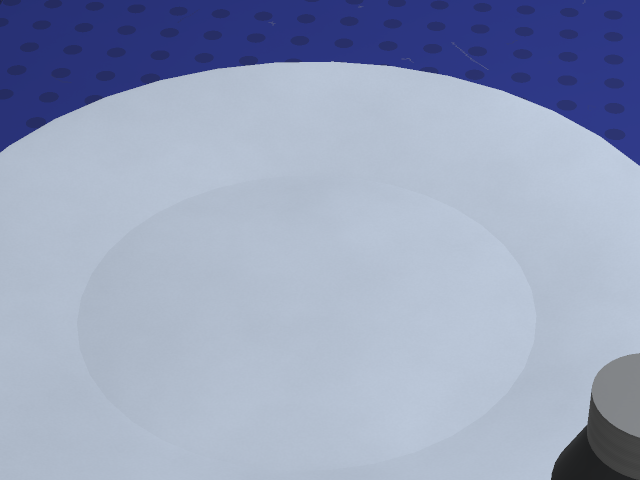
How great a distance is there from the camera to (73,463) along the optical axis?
0.477 m

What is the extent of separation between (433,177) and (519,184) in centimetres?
3.3

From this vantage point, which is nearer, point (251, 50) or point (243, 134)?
point (243, 134)

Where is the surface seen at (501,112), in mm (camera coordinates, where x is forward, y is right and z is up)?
(617, 70, 49)

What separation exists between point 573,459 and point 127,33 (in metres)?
0.378

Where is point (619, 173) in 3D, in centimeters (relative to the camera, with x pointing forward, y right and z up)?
(58.2, 10.8, 2.4)

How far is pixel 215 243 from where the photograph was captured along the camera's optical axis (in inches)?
22.66

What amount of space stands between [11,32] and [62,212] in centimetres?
15.4

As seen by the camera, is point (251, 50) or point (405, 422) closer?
point (405, 422)

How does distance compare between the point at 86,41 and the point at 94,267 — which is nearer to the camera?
the point at 94,267

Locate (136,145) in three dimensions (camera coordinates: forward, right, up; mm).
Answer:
(610, -70, 36)

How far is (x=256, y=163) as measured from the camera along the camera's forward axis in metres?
0.612

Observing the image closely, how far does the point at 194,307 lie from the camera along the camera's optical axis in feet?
1.796

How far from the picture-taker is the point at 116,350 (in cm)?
53.0

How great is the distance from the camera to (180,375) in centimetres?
52.0

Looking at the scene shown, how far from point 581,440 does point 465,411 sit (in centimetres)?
12.2

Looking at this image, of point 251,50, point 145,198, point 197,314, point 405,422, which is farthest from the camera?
point 251,50

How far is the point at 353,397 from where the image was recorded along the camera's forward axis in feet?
1.676

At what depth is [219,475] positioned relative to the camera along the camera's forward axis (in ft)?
1.578

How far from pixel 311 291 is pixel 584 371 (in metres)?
0.100

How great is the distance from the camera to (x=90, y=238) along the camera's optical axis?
57.5cm

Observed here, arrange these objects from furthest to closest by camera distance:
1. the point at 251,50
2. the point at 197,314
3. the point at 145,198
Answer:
the point at 251,50 > the point at 145,198 > the point at 197,314

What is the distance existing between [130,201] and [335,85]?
3.90 inches
